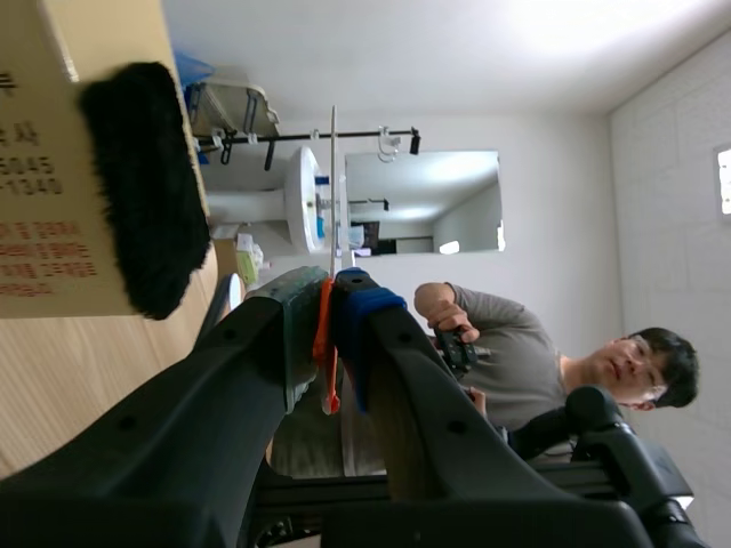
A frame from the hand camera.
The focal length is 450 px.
Q1. What's the range from the camera to the spot at pixel (x=260, y=530)?
A1. 71.0 cm

Q2. At what distance from the camera does the spot at pixel (x=33, y=321) appear?
A2. 25.8 cm

Q3. Which is closest to the camera between the spot at pixel (x=63, y=252) and the spot at pixel (x=295, y=89)?
A3. the spot at pixel (x=63, y=252)

Q4. How far does the spot at pixel (x=263, y=169) lie from the point of view of this shot?
A4. 241.7 cm

Q5. Could you estimate how far the spot at pixel (x=685, y=428) is from the camera?
A5. 204.9 cm

Q6. What's the distance to the spot at pixel (x=306, y=437) from the camera position?
A6. 103.3 cm

